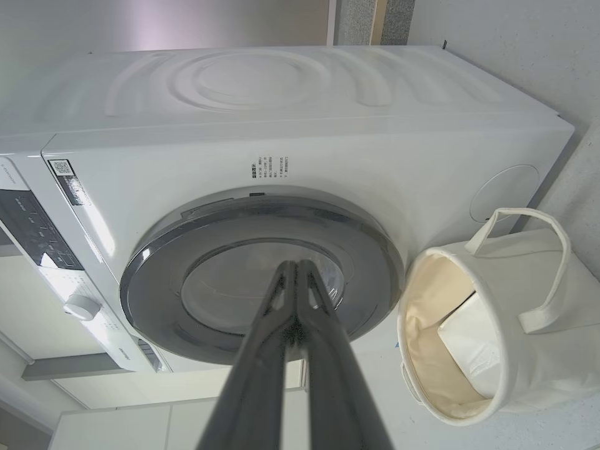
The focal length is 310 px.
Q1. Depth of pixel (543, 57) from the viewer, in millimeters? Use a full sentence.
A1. Along the camera's viewing axis, pixel (543, 57) is 482 mm out.

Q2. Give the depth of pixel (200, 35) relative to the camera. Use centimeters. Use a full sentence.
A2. Along the camera's viewing axis, pixel (200, 35) is 104.5 cm out.

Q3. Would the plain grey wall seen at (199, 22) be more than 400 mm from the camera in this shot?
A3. yep

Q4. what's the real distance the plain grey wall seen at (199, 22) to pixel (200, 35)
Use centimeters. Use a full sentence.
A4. The plain grey wall seen at (199, 22) and pixel (200, 35) are 4.0 cm apart.

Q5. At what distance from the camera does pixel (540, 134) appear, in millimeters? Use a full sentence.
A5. Pixel (540, 134) appears at a camera distance of 415 mm.

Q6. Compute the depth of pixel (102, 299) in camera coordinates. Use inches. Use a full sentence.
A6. Relative to the camera, pixel (102, 299) sits at a depth of 21.0 in.

